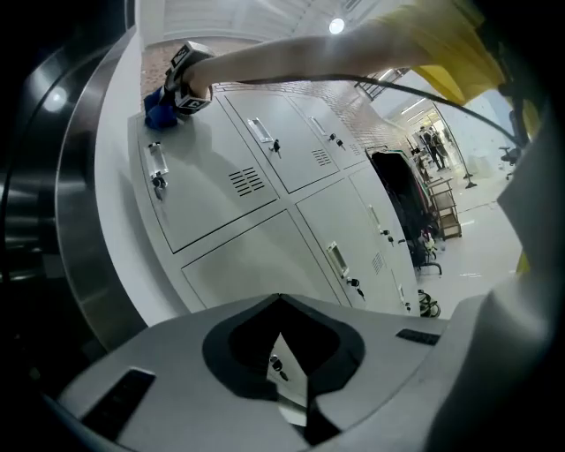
| the surface at (296, 200) distance to camera | 0.34 m |
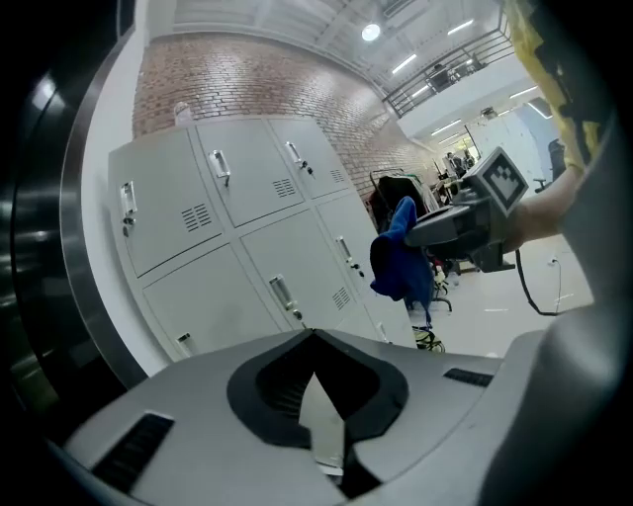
| the surface at (265, 210) distance to camera | 0.44 m |
